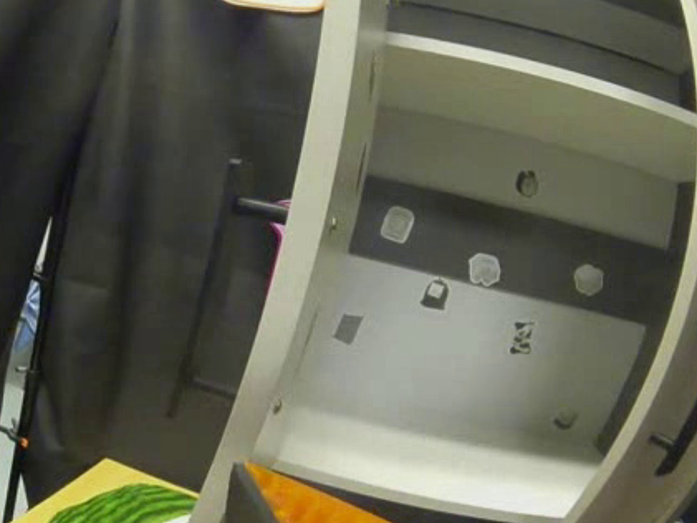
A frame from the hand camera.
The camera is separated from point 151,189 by 779 millimeters.
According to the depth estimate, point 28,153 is 597 millimeters from the camera.
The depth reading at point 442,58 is 485 millimeters.
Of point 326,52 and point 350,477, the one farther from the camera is point 350,477.
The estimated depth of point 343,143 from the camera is 198 millimeters.
